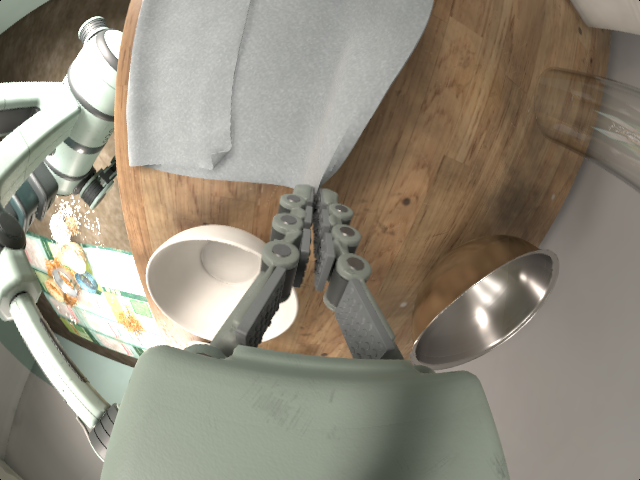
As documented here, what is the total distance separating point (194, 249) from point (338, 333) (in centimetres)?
25.1

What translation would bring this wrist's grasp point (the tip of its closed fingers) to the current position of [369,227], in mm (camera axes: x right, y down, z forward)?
(57, 3, 102)

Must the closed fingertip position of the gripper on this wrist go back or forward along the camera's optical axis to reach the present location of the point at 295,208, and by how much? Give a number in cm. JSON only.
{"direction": "back", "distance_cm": 2.2}

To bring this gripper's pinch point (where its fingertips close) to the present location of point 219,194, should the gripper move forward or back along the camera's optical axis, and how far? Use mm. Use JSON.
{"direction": "forward", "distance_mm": 66}

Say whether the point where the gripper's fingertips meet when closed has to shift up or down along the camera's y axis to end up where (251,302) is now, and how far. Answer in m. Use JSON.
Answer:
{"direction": "down", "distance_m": 0.035}

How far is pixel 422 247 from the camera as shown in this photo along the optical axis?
0.897 ft

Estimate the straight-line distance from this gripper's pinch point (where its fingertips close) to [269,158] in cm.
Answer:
8.4

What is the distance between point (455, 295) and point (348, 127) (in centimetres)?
16.7

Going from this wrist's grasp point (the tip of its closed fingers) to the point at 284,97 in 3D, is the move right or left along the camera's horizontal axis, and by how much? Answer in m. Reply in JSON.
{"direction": "left", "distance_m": 0.024}

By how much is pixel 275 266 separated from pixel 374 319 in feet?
0.13

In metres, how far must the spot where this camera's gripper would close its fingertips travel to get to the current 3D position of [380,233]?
0.13

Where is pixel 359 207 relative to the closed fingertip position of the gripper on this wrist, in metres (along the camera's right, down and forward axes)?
(0.043, -0.016, 0.087)

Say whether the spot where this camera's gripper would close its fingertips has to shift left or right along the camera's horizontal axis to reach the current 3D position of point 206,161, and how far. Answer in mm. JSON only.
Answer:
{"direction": "left", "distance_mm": 97}

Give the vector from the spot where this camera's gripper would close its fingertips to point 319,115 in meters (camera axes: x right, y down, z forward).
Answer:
(0.004, -0.083, 0.026)

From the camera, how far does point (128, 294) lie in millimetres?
1537

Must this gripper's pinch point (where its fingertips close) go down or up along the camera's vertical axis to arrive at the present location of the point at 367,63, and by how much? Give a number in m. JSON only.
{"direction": "up", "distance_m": 0.099}

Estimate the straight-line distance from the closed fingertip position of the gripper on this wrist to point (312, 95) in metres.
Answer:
0.10

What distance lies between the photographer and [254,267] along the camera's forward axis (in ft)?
0.85

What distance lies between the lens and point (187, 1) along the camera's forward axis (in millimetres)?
104

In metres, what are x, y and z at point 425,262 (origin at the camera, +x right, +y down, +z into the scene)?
(0.136, 0.029, 0.289)
